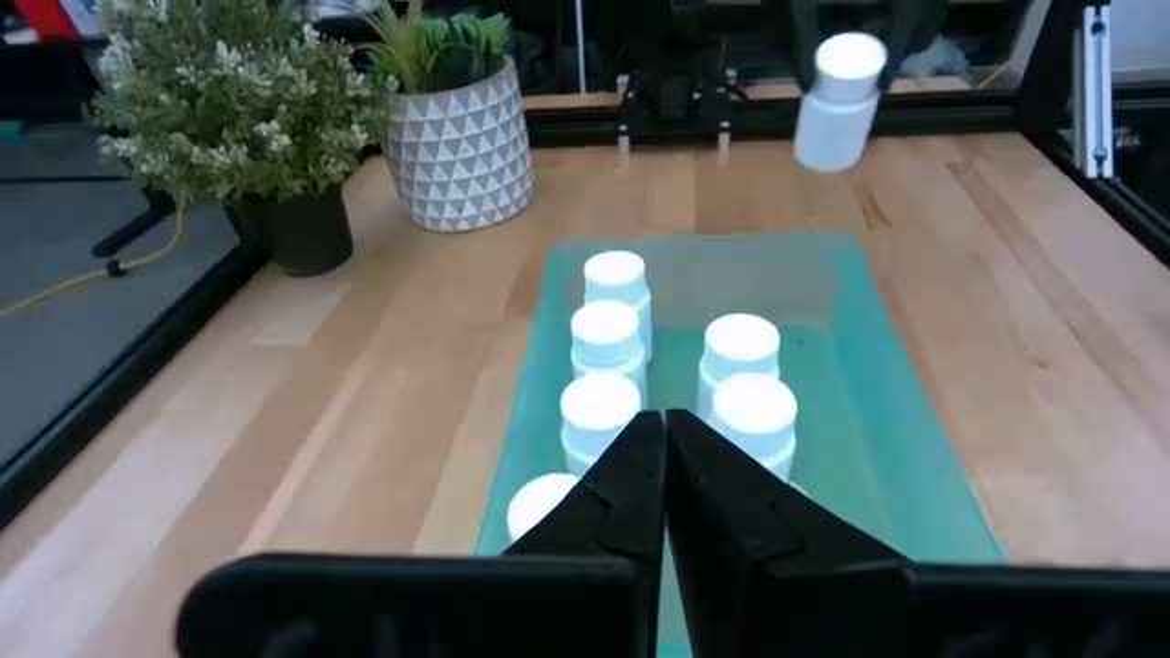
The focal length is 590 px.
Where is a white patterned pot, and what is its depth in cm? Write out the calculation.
Position in the image: (457, 139)
Endpoints: (444, 92), (485, 226)
Size in the image = √((485 − 444)² + (226 − 92)²) = 140 px
Real size ≈ 12.1 cm
Depth = focal length × real size / size in the image = 590 × 12.1 / 140 = 51.0 cm
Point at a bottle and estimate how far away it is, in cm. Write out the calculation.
Position in the image: (838, 103)
Endpoints: (804, 95), (875, 109)
Size in the image = √((875 − 804)² + (109 − 95)²) = 72 px
Real size ≈ 4.0 cm
Depth = focal length × real size / size in the image = 590 × 4.0 / 72 = 32.8 cm
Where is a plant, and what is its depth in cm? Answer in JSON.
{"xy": [242, 110], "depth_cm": 38.8}
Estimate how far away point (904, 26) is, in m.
0.323
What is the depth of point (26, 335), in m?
2.099
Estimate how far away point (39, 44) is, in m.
2.054
